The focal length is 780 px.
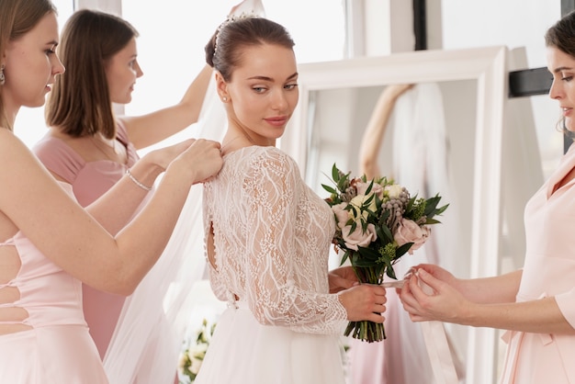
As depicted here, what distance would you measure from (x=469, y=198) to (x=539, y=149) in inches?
15.5

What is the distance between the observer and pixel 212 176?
2127 mm

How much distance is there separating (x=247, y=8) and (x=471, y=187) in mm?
1226

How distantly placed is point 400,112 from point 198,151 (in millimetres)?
1659

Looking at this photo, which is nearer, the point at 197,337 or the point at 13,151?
the point at 13,151

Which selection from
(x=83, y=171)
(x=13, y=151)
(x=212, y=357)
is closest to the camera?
(x=13, y=151)

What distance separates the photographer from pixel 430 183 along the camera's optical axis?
3441 millimetres

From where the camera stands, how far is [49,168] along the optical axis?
9.70 ft

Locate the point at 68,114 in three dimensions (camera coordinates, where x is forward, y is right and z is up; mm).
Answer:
(3061, -858, 304)

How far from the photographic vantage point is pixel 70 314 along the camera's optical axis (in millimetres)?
1943

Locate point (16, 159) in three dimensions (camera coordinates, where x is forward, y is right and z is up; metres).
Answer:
(1.75, -0.61, 0.07)

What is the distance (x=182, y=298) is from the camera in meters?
2.86

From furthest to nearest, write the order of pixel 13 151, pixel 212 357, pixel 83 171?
pixel 83 171, pixel 212 357, pixel 13 151

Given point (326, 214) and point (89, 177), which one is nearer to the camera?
point (326, 214)

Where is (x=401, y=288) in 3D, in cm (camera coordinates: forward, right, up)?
(233, 34, -29)

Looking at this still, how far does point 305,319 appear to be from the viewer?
203 centimetres

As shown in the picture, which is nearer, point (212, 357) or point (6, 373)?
point (6, 373)

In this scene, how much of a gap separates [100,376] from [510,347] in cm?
119

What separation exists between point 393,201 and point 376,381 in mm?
1408

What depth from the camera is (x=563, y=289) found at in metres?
2.15

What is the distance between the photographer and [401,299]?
7.60 feet

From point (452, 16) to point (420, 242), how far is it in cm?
215

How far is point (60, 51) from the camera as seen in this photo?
310cm
